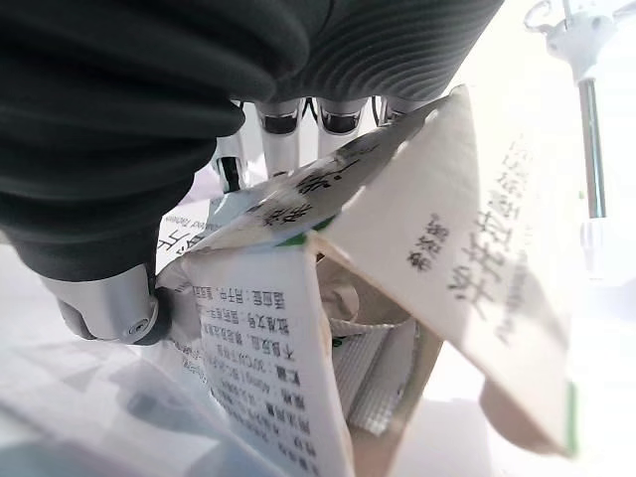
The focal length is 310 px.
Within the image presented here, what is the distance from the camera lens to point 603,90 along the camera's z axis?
0.306 metres

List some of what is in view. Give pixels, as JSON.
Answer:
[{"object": "box", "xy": [297, 328]}]

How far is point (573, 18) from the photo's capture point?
31.7cm

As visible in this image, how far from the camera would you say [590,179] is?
0.292 metres
